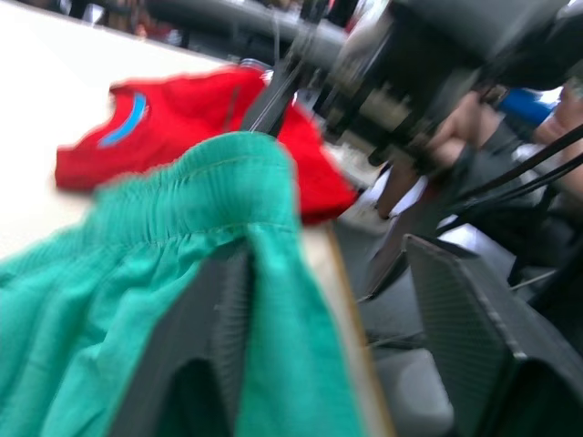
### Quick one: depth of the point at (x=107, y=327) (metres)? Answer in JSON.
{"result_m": 0.10}

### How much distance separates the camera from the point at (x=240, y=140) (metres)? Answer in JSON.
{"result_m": 0.10}

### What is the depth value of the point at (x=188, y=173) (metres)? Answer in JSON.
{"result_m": 0.11}

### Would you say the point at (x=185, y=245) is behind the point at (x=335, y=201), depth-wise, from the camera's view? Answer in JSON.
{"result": false}

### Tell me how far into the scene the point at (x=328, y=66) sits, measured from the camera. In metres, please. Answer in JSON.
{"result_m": 0.14}

